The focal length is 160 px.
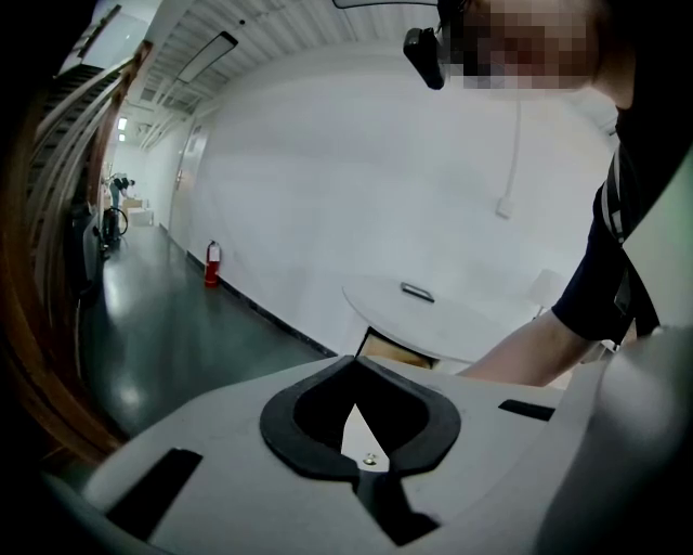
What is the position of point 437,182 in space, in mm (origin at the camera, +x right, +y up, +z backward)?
(458, 484, -736)

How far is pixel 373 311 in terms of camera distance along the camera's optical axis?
1.425ft

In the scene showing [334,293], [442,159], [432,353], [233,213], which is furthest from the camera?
[233,213]

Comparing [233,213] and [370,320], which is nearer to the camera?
[370,320]

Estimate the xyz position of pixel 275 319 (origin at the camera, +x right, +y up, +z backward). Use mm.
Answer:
(-624, -370, -1272)

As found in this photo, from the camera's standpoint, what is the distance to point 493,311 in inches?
28.99

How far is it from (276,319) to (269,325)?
100 millimetres

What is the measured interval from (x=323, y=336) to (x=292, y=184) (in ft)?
3.58

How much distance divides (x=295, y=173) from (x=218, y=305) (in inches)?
50.53

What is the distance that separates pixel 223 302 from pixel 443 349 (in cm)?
168.8

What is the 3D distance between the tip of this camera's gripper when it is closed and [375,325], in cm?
27.6

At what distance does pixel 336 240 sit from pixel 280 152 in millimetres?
827

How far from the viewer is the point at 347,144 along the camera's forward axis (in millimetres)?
851

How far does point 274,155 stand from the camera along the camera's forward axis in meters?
1.03

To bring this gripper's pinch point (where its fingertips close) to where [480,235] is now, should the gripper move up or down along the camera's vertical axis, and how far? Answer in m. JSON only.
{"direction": "up", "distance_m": 0.256}

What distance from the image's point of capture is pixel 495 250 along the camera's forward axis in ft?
2.27

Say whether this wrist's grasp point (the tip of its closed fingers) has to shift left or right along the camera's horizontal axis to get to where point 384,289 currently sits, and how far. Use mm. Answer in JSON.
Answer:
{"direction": "right", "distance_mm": 126}

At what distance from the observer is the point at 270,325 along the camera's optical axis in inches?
50.26

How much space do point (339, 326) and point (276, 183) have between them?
1122 millimetres

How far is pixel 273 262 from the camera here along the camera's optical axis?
1171mm

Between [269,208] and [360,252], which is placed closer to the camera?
[360,252]

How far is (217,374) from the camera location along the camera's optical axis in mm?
725

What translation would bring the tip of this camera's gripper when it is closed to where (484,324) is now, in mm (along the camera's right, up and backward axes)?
(609, -177, -507)

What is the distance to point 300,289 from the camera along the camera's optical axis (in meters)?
1.13

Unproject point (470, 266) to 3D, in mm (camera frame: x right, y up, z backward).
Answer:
(630, 46, -753)

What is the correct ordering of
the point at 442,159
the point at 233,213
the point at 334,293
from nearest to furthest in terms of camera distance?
the point at 442,159, the point at 334,293, the point at 233,213

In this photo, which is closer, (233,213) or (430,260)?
(430,260)
